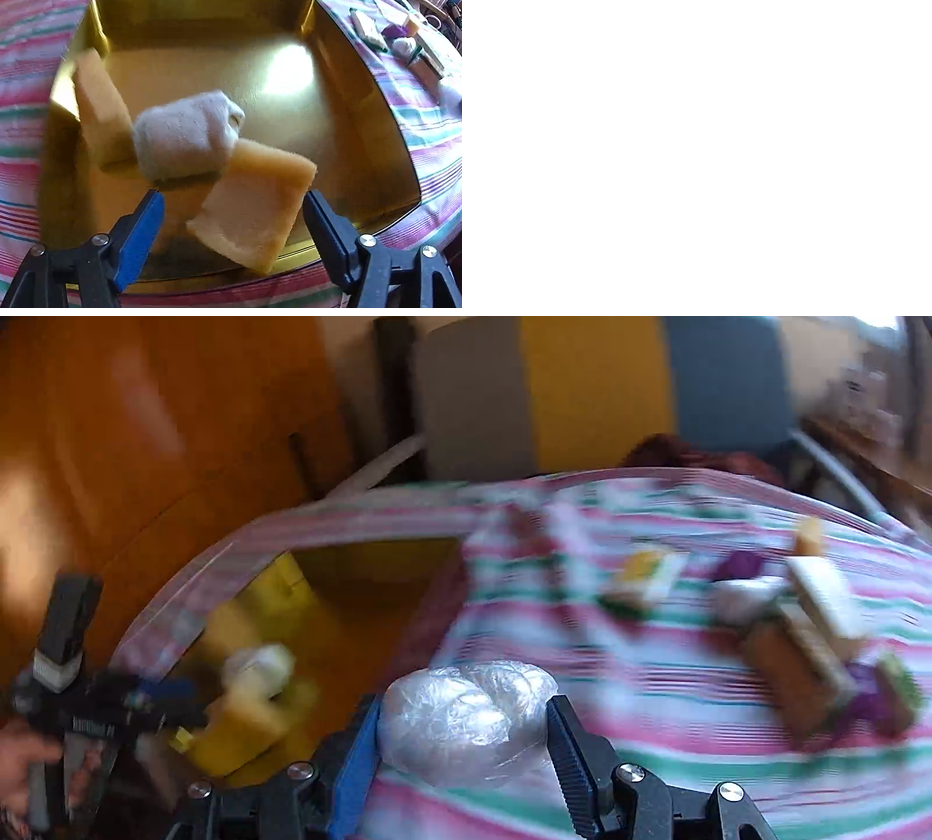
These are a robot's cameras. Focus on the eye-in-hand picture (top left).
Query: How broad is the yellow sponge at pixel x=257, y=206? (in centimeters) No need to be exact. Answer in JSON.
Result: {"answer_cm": 5}
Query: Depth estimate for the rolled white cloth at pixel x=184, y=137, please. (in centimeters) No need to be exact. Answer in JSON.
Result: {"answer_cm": 15}
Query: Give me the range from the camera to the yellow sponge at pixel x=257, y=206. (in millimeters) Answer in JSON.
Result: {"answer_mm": 129}
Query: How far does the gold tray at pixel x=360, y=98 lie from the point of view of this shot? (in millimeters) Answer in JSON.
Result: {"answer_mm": 214}
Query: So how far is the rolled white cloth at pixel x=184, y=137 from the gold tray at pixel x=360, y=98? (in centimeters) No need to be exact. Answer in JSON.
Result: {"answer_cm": 18}
